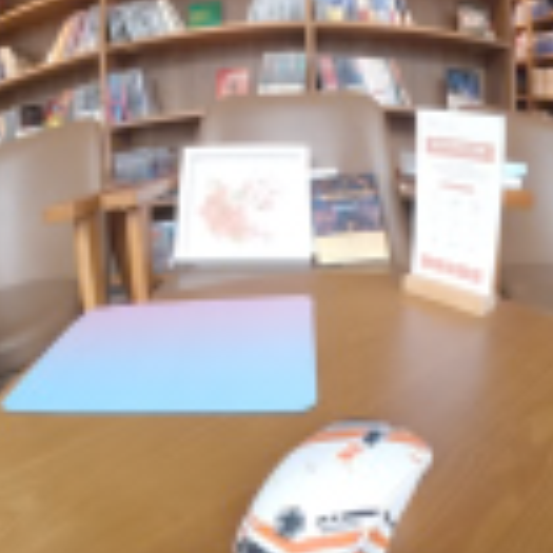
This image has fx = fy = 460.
1. Which has more distance from the camera: the point at column 466, row 376 or the point at column 176, row 550?
1) the point at column 176, row 550
2) the point at column 466, row 376
2
2. Which has more distance from the camera: the point at column 518, row 487 or the point at column 344, row 223?
1) the point at column 518, row 487
2) the point at column 344, row 223
2
3. Which has more distance from the camera: the point at column 539, row 223 or the point at column 313, row 292?
1) the point at column 539, row 223
2) the point at column 313, row 292
1
4. what is distance of the point at column 250, row 144 to the camera
1) 50 cm
2) 108 cm
2
5. If you measured straight from the point at column 176, row 550 to the point at column 313, row 292 with a ruler, what would you get?
1) 10 cm
2) 36 cm
3) 5 cm
4) 19 cm
2
6. Determine the distance from the point at column 344, row 223 to the point at column 539, row 223.
1) 51 cm
2) 108 cm
1
